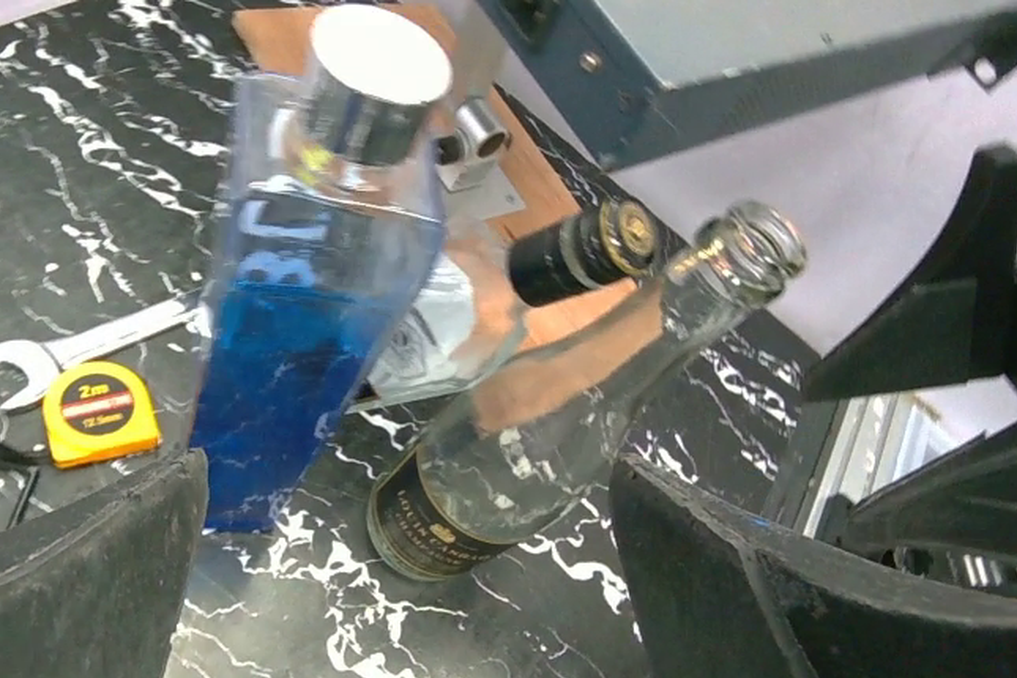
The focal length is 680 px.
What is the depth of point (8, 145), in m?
0.47
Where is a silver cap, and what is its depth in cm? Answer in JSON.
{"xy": [380, 70], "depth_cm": 16.0}
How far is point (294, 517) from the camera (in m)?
0.42
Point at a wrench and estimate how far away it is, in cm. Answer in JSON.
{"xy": [41, 358], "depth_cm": 40.3}
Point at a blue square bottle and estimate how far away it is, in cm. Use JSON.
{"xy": [328, 243], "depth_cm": 18.7}
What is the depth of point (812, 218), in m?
0.64
